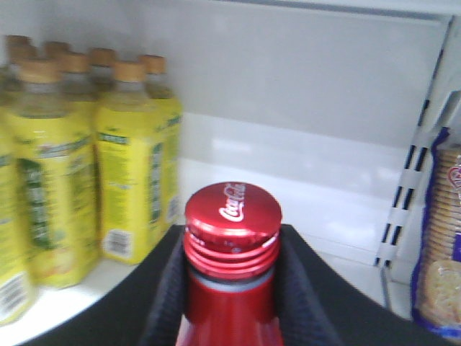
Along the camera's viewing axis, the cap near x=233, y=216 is 91mm out.
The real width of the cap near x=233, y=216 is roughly 24mm.
